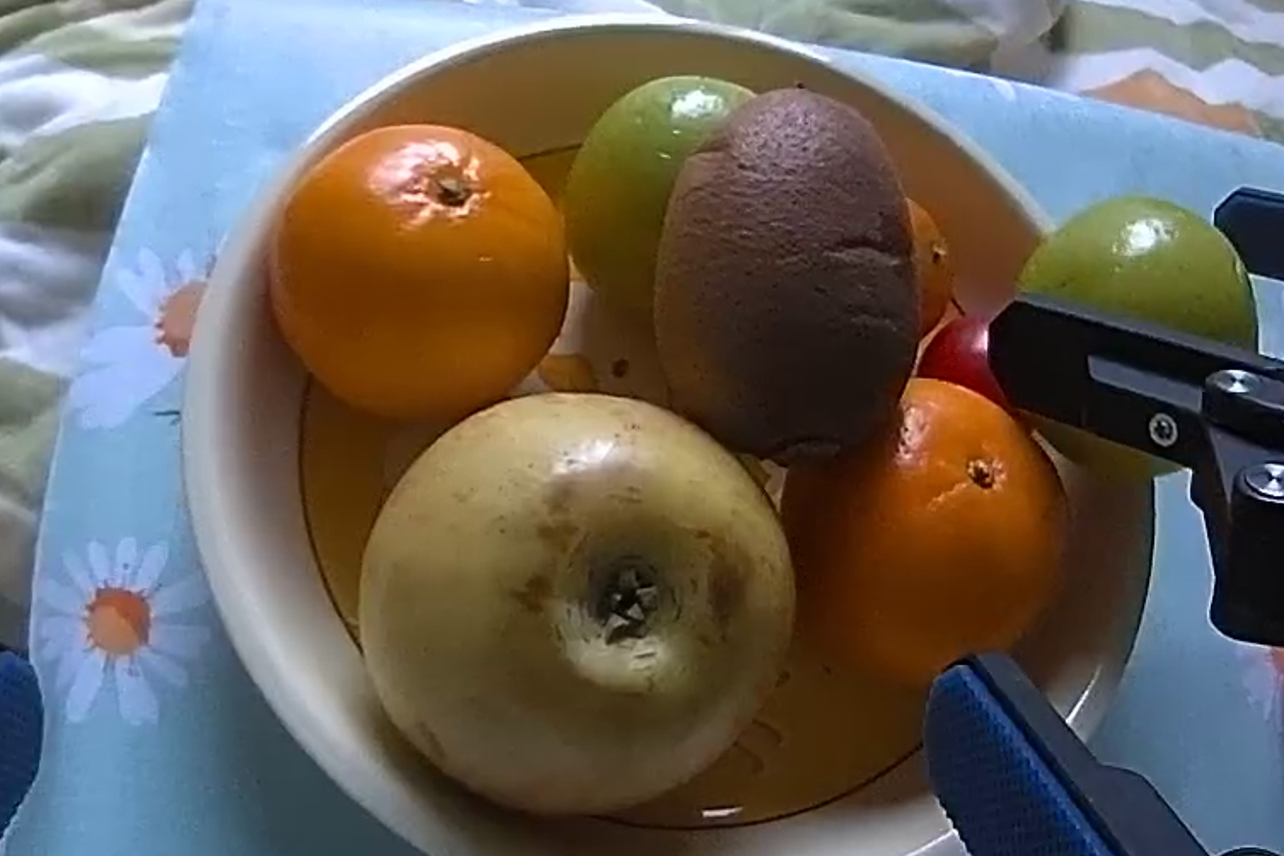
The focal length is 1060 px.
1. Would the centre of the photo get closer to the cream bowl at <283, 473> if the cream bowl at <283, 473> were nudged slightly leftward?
No.
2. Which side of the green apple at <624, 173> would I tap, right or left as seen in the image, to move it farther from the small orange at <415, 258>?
Left.
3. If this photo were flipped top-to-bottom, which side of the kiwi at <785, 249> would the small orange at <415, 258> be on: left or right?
Left.
